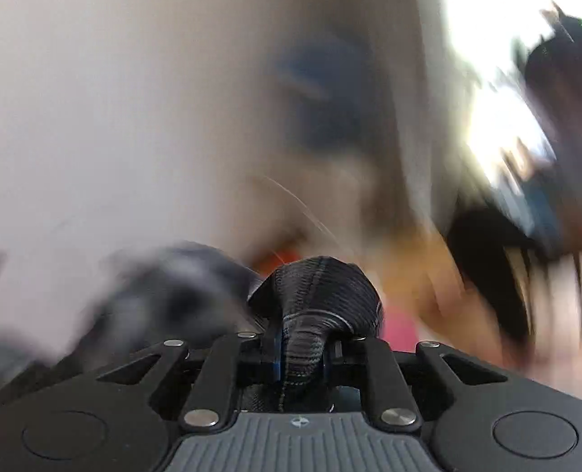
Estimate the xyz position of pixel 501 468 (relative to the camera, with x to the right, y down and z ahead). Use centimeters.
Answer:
(3.4, 3.8, 3.8)

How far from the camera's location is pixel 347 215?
0.95 metres

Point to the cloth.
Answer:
(318, 296)

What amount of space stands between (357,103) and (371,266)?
0.48 m

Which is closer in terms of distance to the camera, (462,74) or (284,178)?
(462,74)

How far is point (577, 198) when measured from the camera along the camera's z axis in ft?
1.52

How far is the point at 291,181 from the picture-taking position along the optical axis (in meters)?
1.05

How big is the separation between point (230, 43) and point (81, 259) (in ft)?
2.13

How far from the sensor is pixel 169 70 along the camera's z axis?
68.4 cm

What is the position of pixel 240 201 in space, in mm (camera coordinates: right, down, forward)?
(-148, -99, 976)

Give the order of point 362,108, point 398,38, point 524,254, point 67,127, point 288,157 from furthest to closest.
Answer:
1. point 288,157
2. point 362,108
3. point 398,38
4. point 67,127
5. point 524,254

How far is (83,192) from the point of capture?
66.2 centimetres

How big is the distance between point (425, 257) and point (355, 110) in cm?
49.2

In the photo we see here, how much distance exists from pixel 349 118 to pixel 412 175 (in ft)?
0.77

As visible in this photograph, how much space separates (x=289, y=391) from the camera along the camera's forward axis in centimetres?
9.3

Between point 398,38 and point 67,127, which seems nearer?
point 67,127

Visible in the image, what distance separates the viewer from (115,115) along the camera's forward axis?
0.65 meters

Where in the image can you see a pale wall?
(122,88)

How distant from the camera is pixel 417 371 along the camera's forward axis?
0.258 feet
